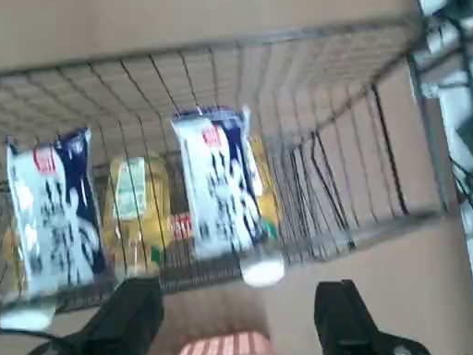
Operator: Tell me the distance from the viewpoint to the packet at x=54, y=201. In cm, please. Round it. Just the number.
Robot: 20
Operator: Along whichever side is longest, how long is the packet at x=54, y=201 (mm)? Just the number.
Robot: 81
